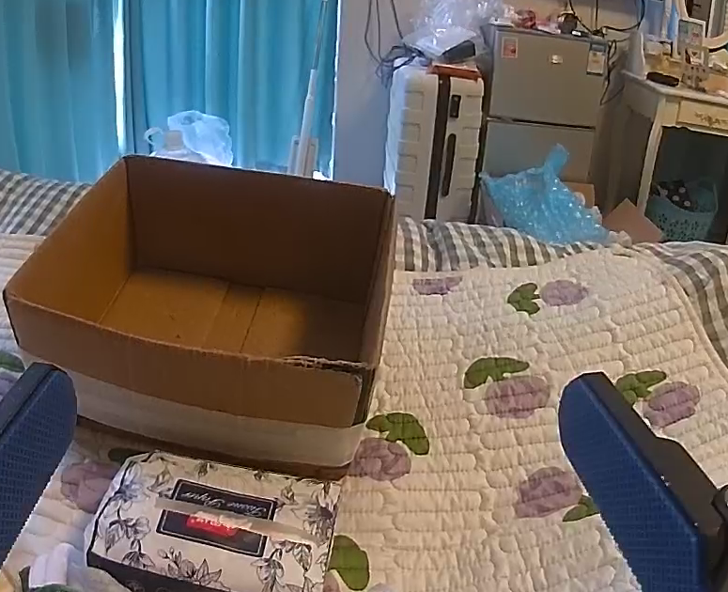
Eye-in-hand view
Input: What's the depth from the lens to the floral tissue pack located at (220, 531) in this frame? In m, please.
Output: Roughly 0.256 m
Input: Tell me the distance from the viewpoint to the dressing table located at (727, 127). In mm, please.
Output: Roughly 1699 mm
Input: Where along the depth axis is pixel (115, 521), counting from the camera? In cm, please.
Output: Roughly 25.0 cm
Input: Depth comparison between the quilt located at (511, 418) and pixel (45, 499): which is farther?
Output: The quilt located at (511, 418)
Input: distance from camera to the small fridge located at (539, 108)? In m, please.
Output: Roughly 1.771 m
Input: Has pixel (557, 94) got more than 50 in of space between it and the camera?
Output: Yep
